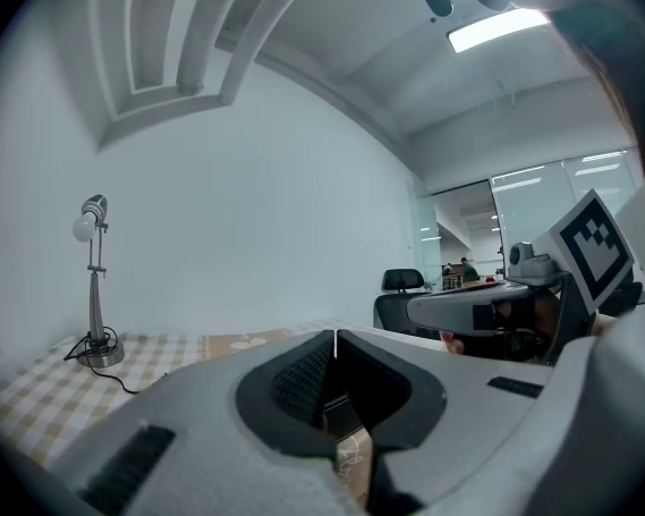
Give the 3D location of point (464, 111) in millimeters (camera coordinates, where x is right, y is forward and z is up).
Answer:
(2226, 1626, 2305)

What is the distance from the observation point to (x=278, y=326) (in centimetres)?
77.1

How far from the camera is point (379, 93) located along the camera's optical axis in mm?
1723

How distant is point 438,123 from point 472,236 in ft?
13.510

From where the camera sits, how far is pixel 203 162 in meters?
0.604

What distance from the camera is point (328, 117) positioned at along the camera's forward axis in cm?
110.3

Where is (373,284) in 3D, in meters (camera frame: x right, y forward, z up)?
(0.379, 1.236, -0.198)

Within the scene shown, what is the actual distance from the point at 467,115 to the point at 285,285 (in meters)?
3.483

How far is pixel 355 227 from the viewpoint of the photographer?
3.814 ft

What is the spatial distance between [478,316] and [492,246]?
636.5 cm

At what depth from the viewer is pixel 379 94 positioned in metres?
1.745

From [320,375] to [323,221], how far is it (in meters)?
0.949

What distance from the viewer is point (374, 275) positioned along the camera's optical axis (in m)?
1.257

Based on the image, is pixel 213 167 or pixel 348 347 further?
pixel 213 167

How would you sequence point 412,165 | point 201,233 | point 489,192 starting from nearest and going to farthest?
1. point 201,233
2. point 412,165
3. point 489,192

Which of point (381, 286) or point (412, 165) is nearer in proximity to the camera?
point (381, 286)

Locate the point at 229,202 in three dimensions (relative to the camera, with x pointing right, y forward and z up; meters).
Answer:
(-0.408, 0.677, 0.237)

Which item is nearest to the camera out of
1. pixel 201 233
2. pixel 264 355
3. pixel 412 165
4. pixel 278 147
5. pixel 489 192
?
pixel 264 355

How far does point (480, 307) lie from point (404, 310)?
1.300 meters

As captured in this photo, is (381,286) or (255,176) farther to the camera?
(381,286)

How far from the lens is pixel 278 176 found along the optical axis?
0.826 metres

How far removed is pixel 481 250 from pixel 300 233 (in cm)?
612.5

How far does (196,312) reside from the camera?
1.876 ft
